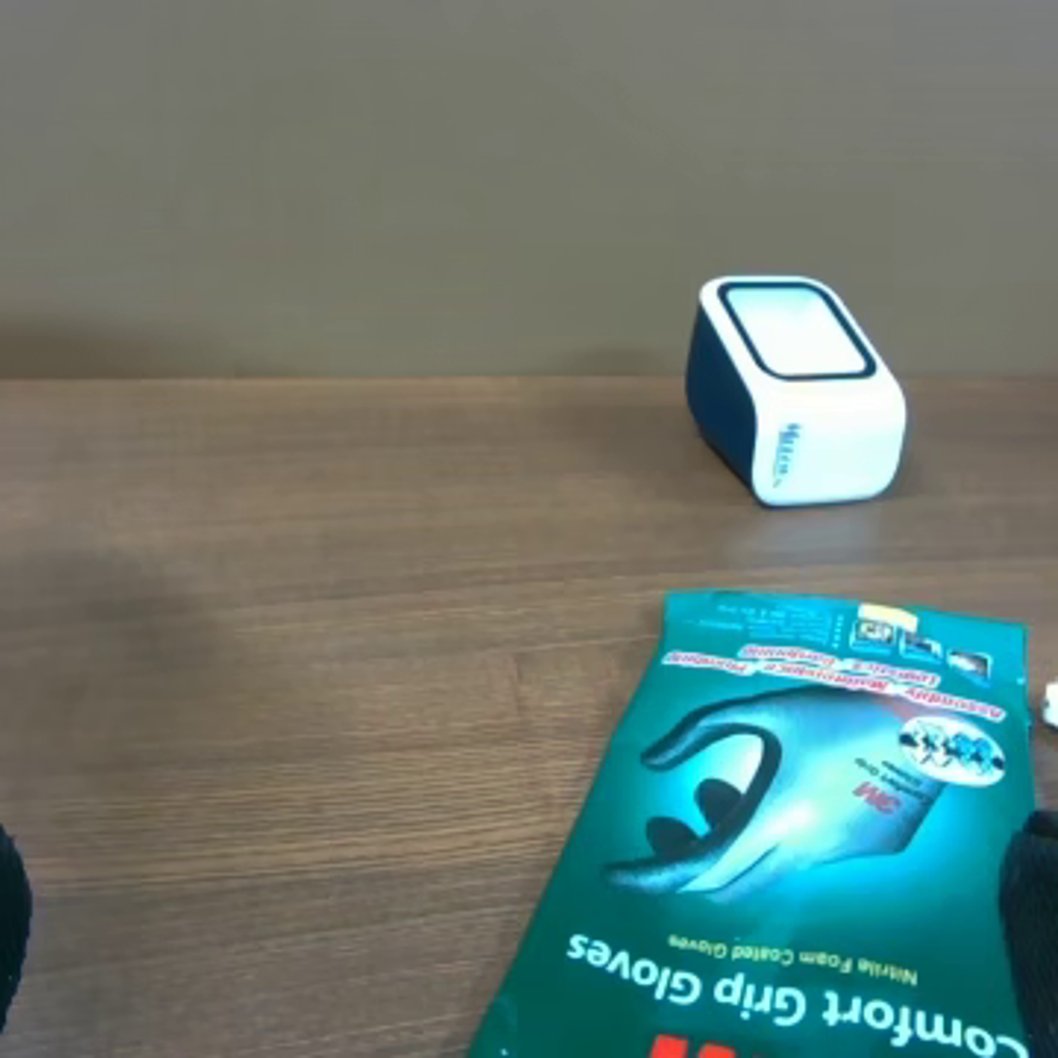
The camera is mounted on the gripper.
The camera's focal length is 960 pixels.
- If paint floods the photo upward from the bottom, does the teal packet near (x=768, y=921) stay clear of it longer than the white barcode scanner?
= no
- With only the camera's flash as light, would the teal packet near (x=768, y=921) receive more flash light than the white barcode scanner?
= yes
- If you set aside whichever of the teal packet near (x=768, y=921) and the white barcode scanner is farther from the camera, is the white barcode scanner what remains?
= no
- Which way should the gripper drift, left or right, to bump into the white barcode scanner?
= right
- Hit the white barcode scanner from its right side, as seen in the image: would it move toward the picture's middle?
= yes
